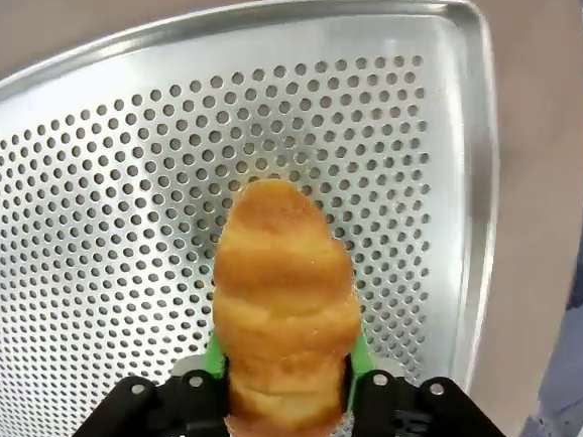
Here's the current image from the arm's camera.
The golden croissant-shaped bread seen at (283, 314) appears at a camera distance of 10 cm.
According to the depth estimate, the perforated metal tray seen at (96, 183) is 14 cm from the camera.
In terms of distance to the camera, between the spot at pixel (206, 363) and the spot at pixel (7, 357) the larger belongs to the spot at pixel (7, 357).
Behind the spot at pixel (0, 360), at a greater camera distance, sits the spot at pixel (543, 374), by 4 cm.
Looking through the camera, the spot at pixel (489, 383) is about 20 cm away.
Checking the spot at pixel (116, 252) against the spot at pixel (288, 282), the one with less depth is the spot at pixel (288, 282).
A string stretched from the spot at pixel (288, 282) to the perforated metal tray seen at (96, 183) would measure 10 cm.
